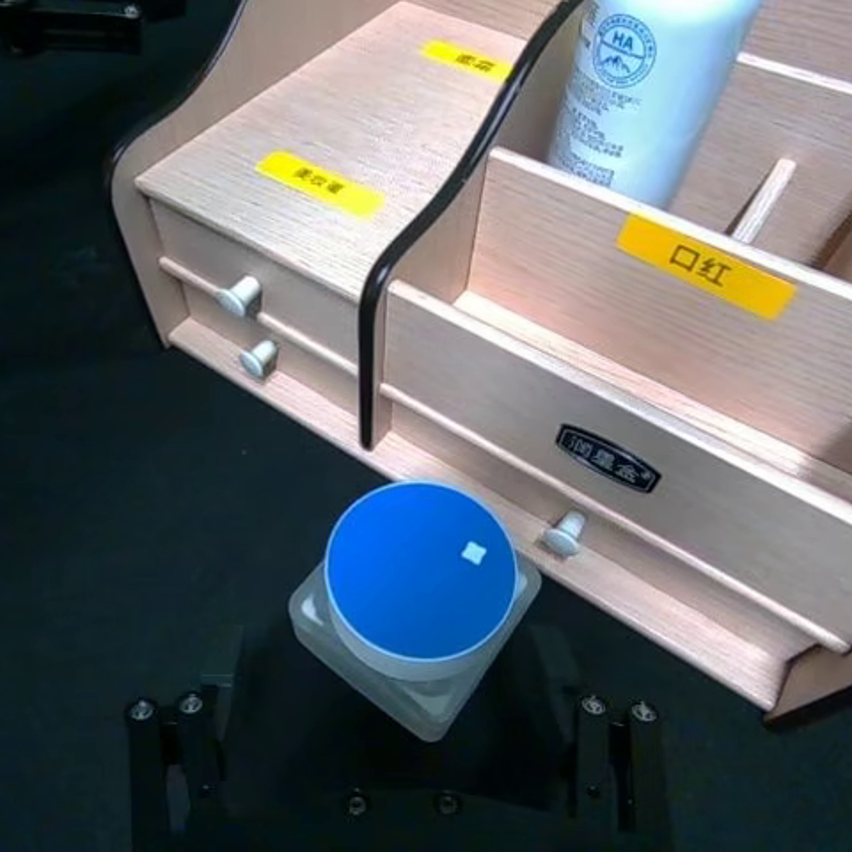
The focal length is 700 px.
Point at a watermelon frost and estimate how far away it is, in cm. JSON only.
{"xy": [421, 588], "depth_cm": 19.0}
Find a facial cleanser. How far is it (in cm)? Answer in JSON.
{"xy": [652, 89], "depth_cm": 18.9}
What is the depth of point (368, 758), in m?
0.22
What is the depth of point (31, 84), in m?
0.44
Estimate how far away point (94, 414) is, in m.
0.29
